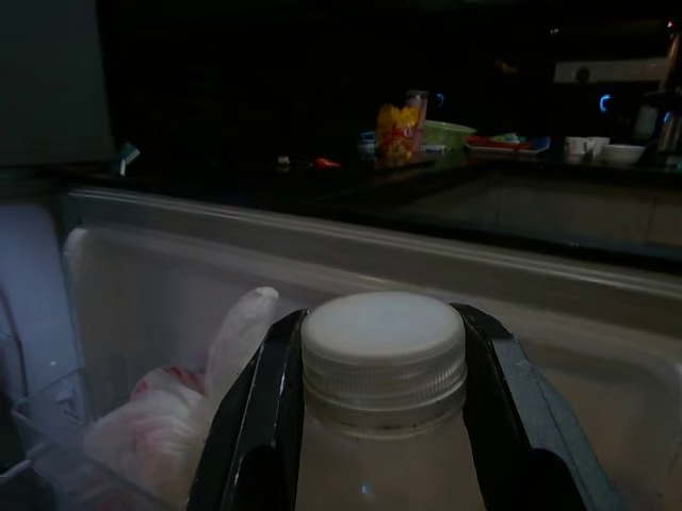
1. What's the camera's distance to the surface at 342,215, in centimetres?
Along the camera's viewing axis, the surface at 342,215 is 25.7 centimetres out.
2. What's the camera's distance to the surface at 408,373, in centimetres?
Along the camera's viewing axis, the surface at 408,373 is 7.9 centimetres out.
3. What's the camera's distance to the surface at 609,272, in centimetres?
Along the camera's viewing axis, the surface at 609,272 is 19.3 centimetres out.
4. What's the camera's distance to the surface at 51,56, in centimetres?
Along the camera's viewing axis, the surface at 51,56 is 33.1 centimetres out.
